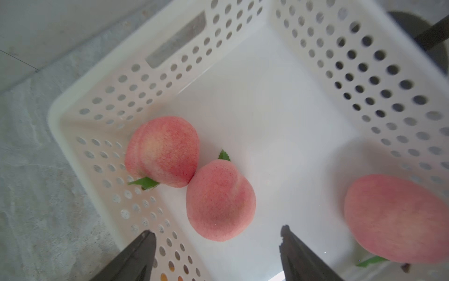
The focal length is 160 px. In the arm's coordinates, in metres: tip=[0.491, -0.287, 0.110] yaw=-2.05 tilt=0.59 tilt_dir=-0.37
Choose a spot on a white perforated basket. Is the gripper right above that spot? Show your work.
White perforated basket: at (306, 86)
Spot straight below the gripper: (221, 220)
Error right in the image ≈ 0.096 m
Error up in the image ≈ 0.124 m
Image right, in the arm's axes = (cos(yaw), sin(yaw)) = (cos(-2.05), sin(-2.05)) = (-0.461, -0.887)
Image up, in the arm's axes = (-sin(yaw), cos(yaw)) = (0.887, -0.461)
Move = error right × image right + error up × image up = 0.096 × (-0.461, -0.887) + 0.124 × (0.887, -0.461) = (0.066, -0.142) m
Target = tip + move = (0.491, -0.287) + (0.066, -0.142) = (0.557, -0.429) m
Distance to move = √(0.066² + (-0.142)²) = 0.157 m
Lined up (within 0.02 m)? 0.157 ≥ 0.02, so no
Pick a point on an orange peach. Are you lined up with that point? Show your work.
Orange peach: at (220, 191)
Spot straight below the gripper: (221, 220)
Error right in the image ≈ -0.001 m
Error up in the image ≈ 0.020 m
Image right, in the arm's axes = (cos(yaw), sin(yaw)) = (cos(-2.05), sin(-2.05)) = (-0.461, -0.887)
Image up, in the arm's axes = (-sin(yaw), cos(yaw)) = (0.887, -0.461)
Move = error right × image right + error up × image up = -0.001 × (-0.461, -0.887) + 0.020 × (0.887, -0.461) = (0.018, -0.008) m
Target = tip + move = (0.491, -0.287) + (0.018, -0.008) = (0.509, -0.295) m
Distance to move = √(0.018² + (-0.008)²) = 0.01970 m
Lined up (within 0.02 m)? 0.01970 < 0.02, so yes
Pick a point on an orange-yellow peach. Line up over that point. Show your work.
Orange-yellow peach: at (162, 151)
Spot straight below the gripper: (221, 220)
Error right in the image ≈ -0.047 m
Error up in the image ≈ 0.050 m
Image right, in the arm's axes = (cos(yaw), sin(yaw)) = (cos(-2.05), sin(-2.05)) = (-0.461, -0.887)
Image up, in the arm's axes = (-sin(yaw), cos(yaw)) = (0.887, -0.461)
Move = error right × image right + error up × image up = -0.047 × (-0.461, -0.887) + 0.050 × (0.887, -0.461) = (0.066, 0.019) m
Target = tip + move = (0.491, -0.287) + (0.066, 0.019) = (0.557, -0.268) m
Distance to move = √(0.066² + 0.019²) = 0.069 m
Lined up already (within 0.02 m)? 0.069 ≥ 0.02, so no
